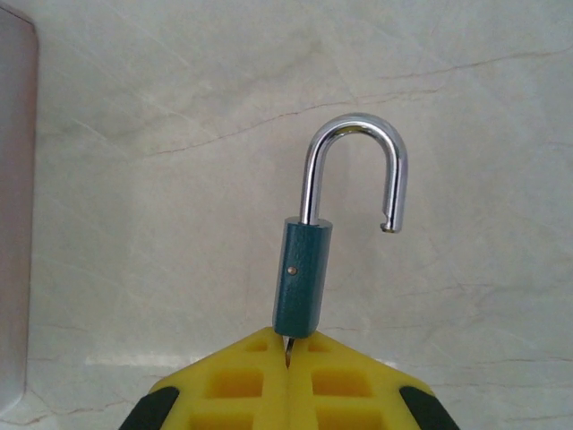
Pick the nearer of pixel x=72, y=228 and the key seen at x=288, y=345.
[1] the key seen at x=288, y=345
[2] pixel x=72, y=228
[1] the key seen at x=288, y=345
What's the distance from my viewpoint to the table seen at x=179, y=134?
[1] 14 cm
[2] 21 cm
[1] 14 cm
Quick check: how far is the table seen at x=179, y=134 from the teal padlock seen at x=303, y=273?
[1] 19 cm
[2] 90 cm
[3] 9 cm
[4] 42 cm
[3] 9 cm
Seen from the camera, which is farther off, pixel x=90, y=239 or the teal padlock seen at x=303, y=273?
[1] pixel x=90, y=239
[2] the teal padlock seen at x=303, y=273
[1] pixel x=90, y=239
What's the distance from my viewpoint to pixel x=28, y=27?
[1] 14 cm
[2] 7 cm
[3] 51 cm
[4] 26 cm
[1] 14 cm
Pixel x=252, y=196 — depth?
[1] 8 cm
[2] 14 cm
[2] 14 cm
